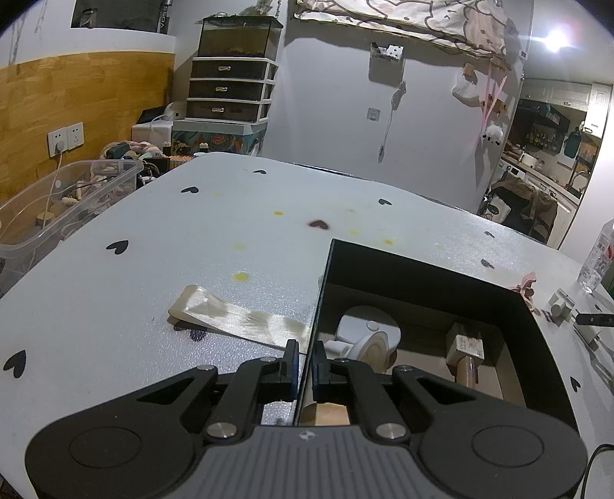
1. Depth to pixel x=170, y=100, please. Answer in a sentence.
Its depth is about 112.5 cm.
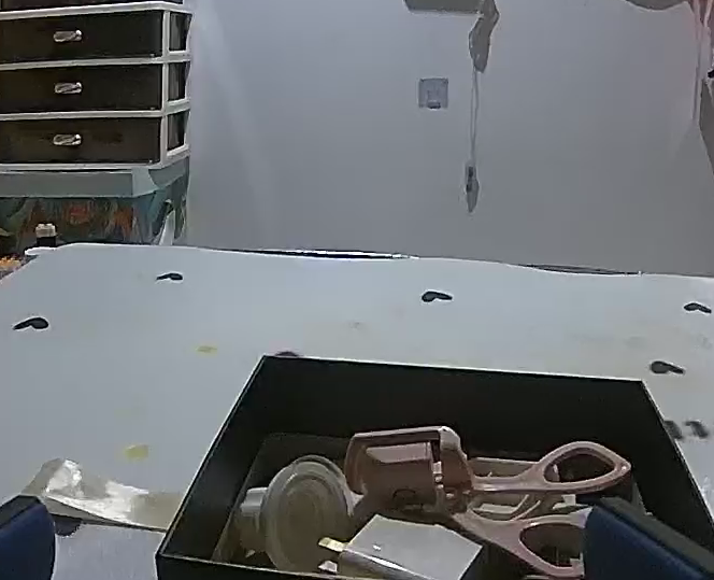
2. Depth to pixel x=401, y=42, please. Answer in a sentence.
Its depth is about 144.8 cm.
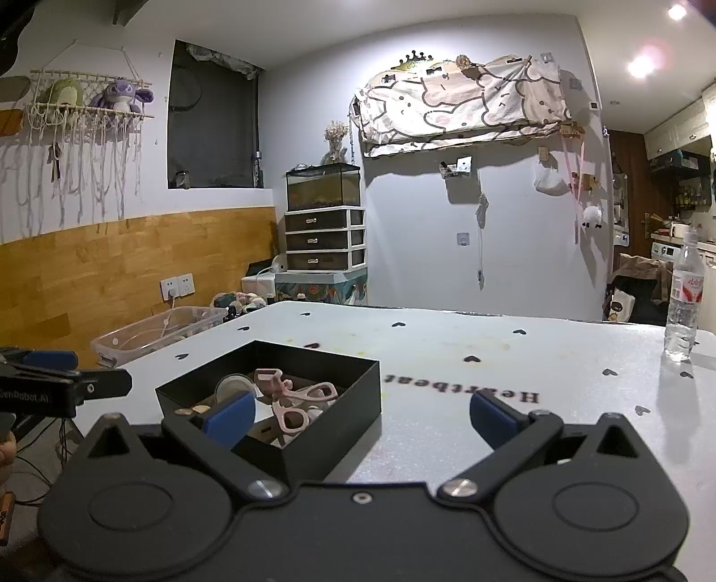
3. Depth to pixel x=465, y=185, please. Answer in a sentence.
Its depth is about 131.6 cm.
